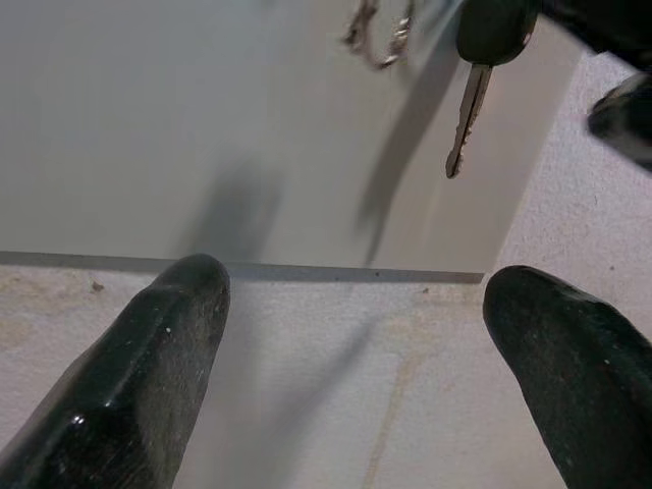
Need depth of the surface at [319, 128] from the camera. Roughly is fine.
0.17 meters, roughly.
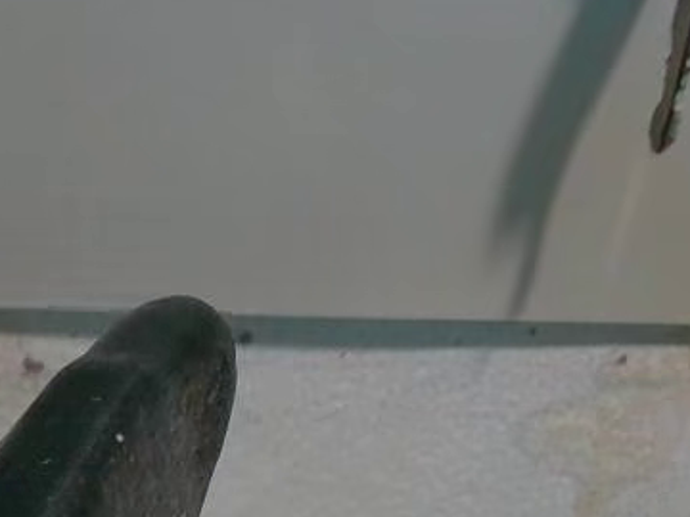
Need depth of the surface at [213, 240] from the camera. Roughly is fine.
0.19 meters, roughly.
